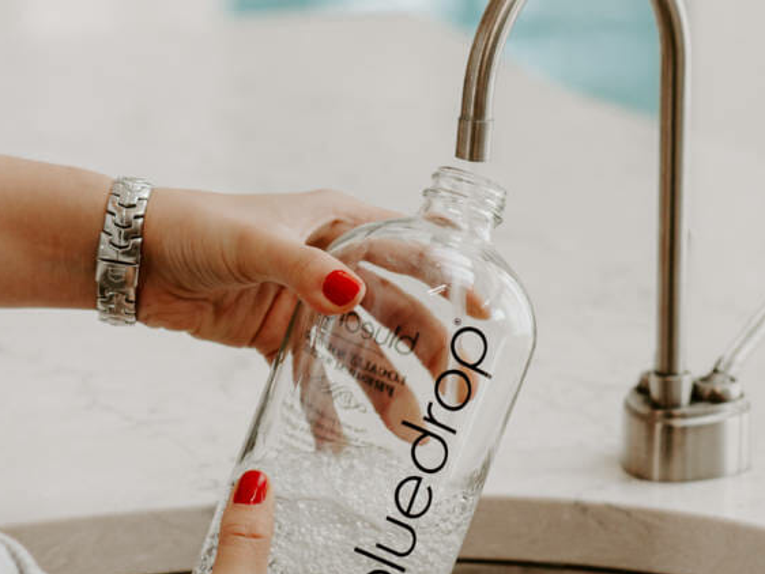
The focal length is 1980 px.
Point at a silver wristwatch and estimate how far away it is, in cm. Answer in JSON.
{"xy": [121, 250], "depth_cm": 78.2}
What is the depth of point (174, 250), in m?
0.779
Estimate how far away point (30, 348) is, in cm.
92.1
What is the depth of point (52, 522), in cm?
76.7
